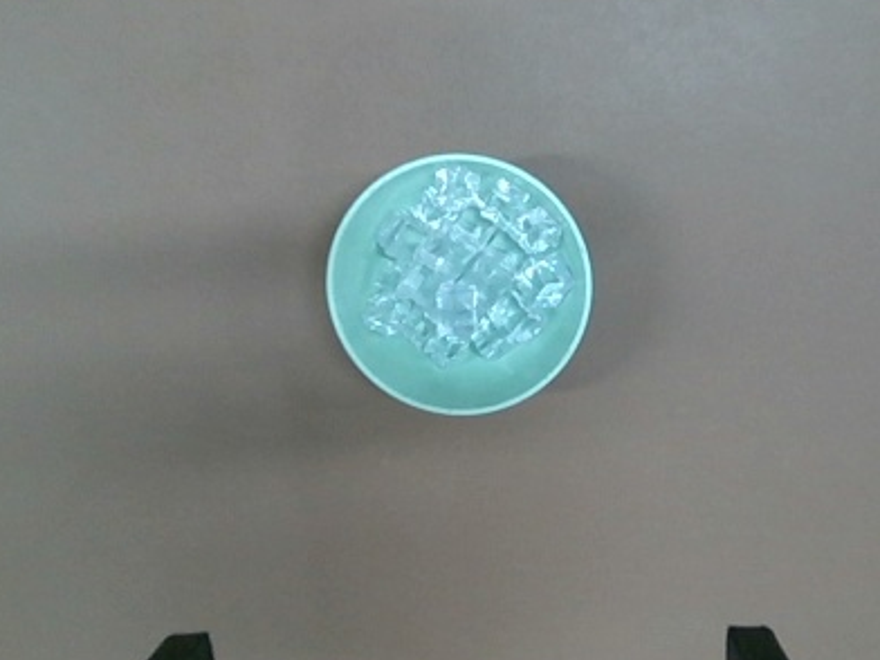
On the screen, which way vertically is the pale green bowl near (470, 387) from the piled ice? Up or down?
down
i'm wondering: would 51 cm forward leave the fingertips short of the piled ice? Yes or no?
no
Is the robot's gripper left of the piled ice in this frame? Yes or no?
no
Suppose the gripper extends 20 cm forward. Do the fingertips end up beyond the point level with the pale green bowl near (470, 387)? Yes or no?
no
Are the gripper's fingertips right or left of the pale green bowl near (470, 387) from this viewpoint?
right
